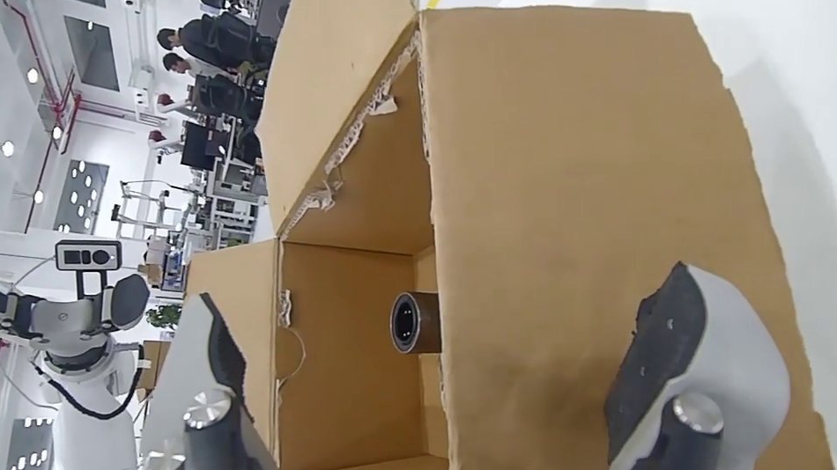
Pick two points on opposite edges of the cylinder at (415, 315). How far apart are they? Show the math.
Actual size ≈ 4.8 cm
Edge pixels: (415, 292), (415, 353)
Size in the image = 353 − 292 = 61 px
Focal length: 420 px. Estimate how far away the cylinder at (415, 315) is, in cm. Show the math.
Depth = focal length × actual size ÷ size in the image = 420 × 4.8 ÷ 61 = 33.0 cm
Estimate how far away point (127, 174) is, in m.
5.792
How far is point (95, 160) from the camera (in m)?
5.864
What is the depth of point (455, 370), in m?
0.135
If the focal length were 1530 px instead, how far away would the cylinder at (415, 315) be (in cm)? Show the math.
Depth = focal length × actual size ÷ size in the image = 1530 × 4.8 ÷ 61 = 120.4 cm
